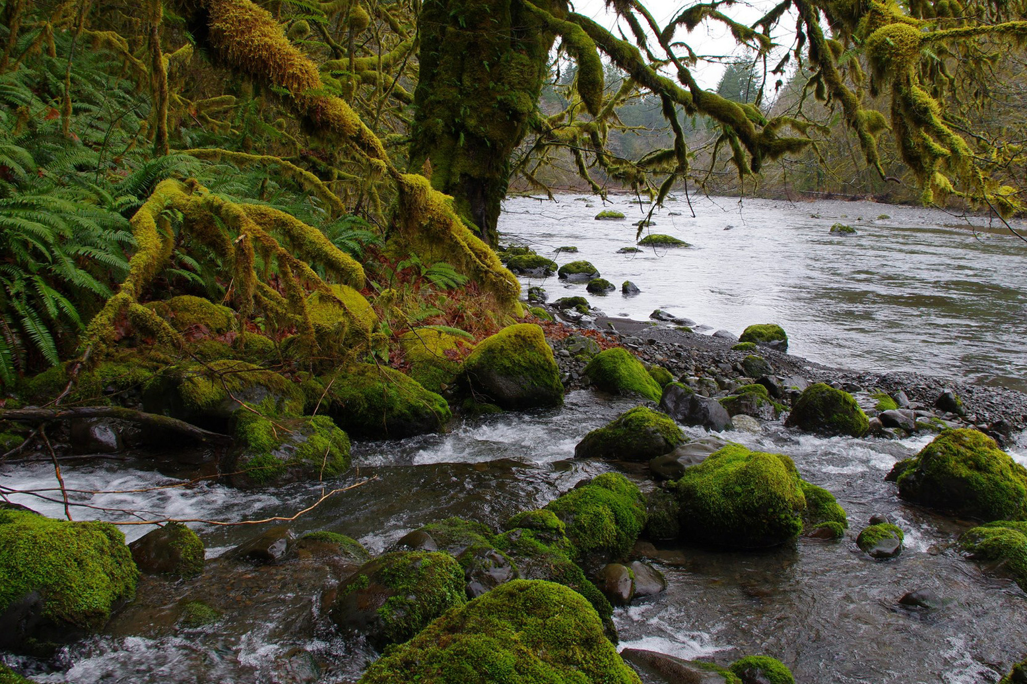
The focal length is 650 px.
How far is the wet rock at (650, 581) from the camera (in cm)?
379.5
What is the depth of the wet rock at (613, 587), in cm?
368.6
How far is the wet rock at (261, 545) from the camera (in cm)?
351.0
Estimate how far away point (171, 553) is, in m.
3.275
